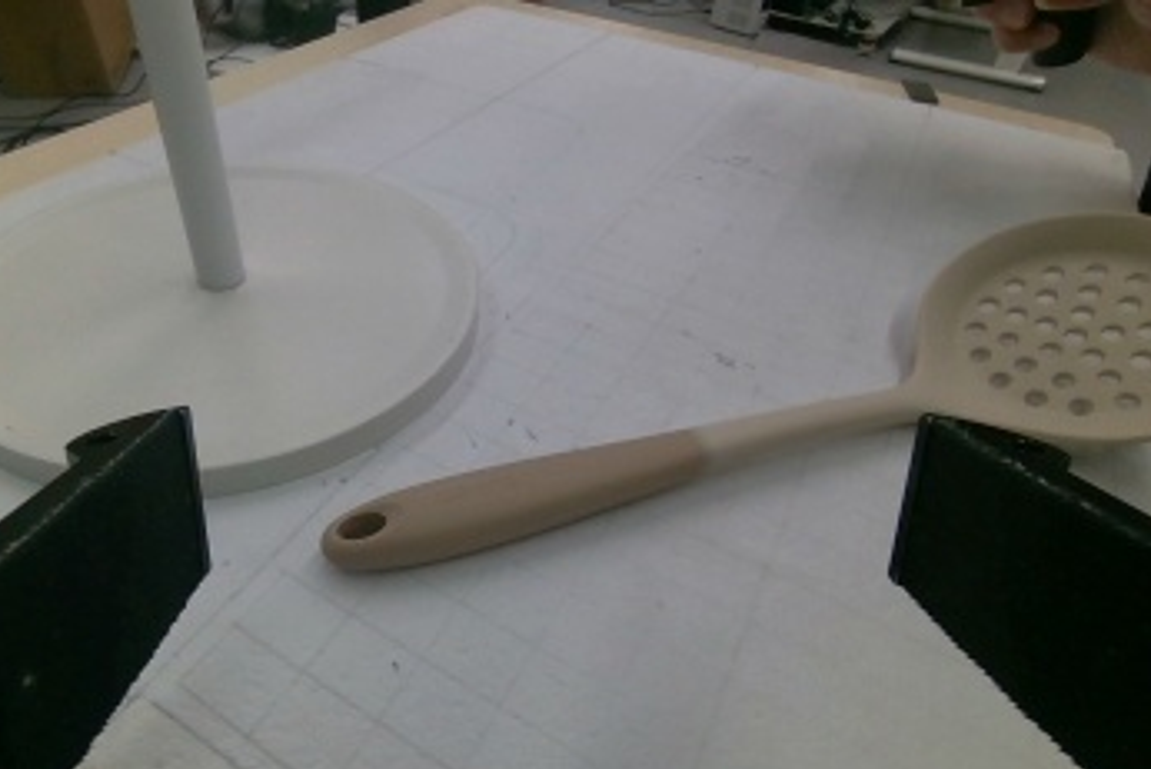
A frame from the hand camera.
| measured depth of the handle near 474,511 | 21 cm |
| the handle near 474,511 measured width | 2 cm |
